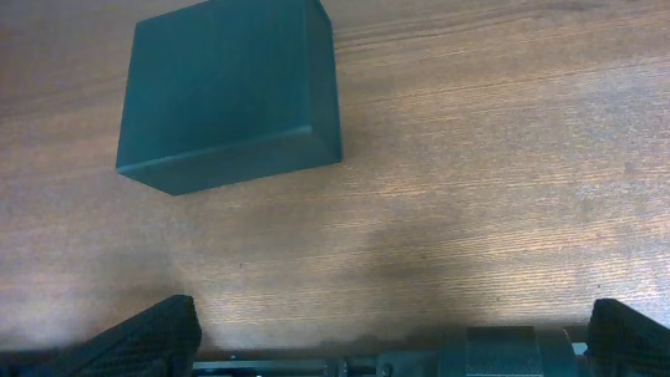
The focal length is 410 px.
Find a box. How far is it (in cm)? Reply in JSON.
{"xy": [231, 117], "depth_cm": 37.3}
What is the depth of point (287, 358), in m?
0.376
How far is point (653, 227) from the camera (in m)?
0.341
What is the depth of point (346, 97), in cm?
45.2
